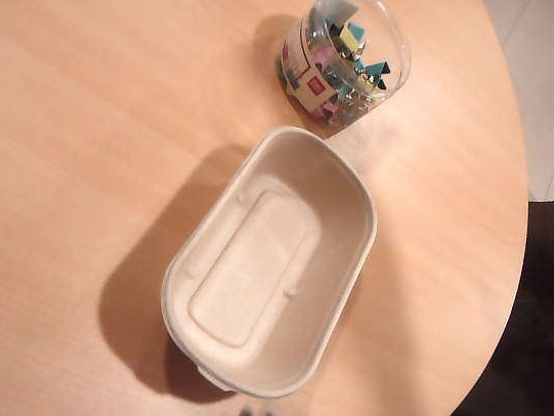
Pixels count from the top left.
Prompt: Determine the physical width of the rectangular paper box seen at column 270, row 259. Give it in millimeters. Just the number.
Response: 110

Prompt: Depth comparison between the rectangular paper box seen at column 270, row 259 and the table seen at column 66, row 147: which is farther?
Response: rectangular paper box

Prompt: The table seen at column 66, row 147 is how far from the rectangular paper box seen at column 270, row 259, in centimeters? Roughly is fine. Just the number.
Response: 16

